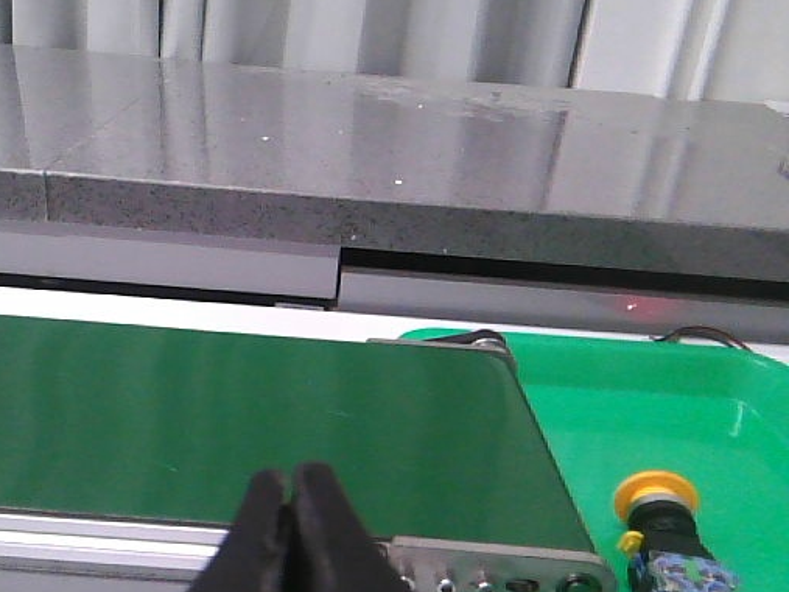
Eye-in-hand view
What side-to-side motion aligns the claw with the button? Use a full sentence.
The lateral offset of the button from the gripper fingertips is 16.3 cm to the right.

Along the direction of approach, how far does the button lie ahead of the tips? Use a full sentence.
The approach depth from the fingertips to the button is about 17.4 cm.

in gripper frame, up/down to the button? Use a full sentence.
Viewed through the wrist-mounted camera, the button is displaced vertically from the gripper's boresight by 13.9 cm down.

